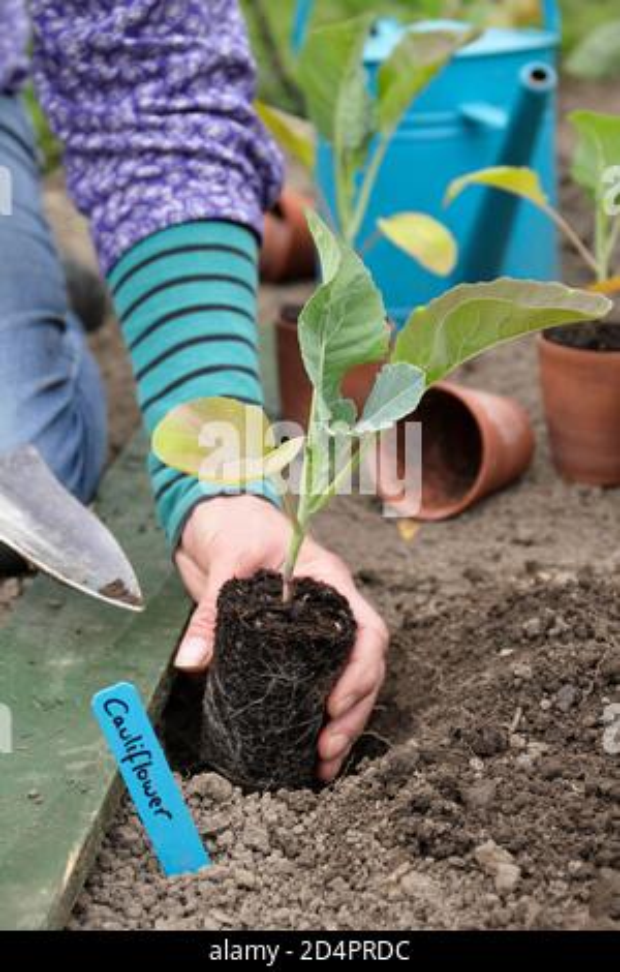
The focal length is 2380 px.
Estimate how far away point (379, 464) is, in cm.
143.2
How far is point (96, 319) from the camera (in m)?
1.80
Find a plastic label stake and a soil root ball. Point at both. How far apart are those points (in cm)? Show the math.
Plastic label stake: at (149, 780), depth ≈ 101.2 cm
Soil root ball: at (273, 679), depth ≈ 107.2 cm
Difference across the image ≈ 6.4 cm
Depth difference = 107.2 - 101.2 = 6.0 cm
Total distance = sqrt(difference across the image^2 + depth difference^2) = sqrt(6.4^2 + 6.0^2) = 8.8 cm
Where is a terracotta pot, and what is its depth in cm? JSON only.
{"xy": [455, 453], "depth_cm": 147.4}
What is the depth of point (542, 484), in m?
1.46
